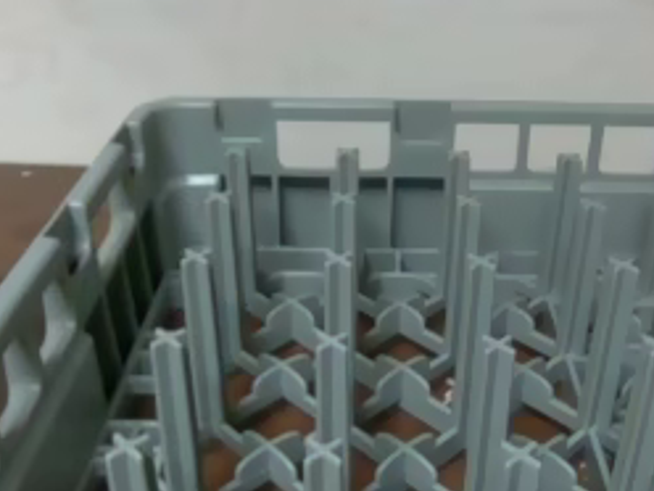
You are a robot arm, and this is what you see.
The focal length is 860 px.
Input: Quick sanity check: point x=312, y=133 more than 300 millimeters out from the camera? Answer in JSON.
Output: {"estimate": true}
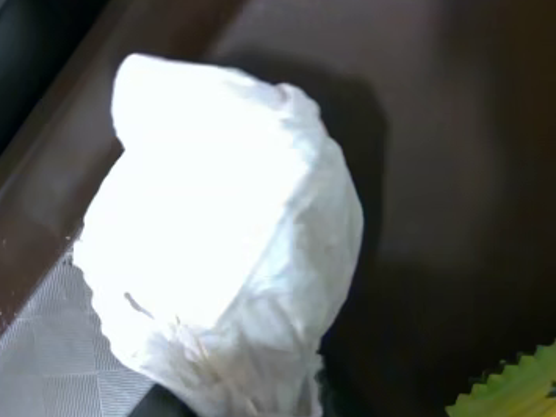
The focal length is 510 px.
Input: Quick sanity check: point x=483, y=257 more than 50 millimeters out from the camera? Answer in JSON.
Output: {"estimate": true}
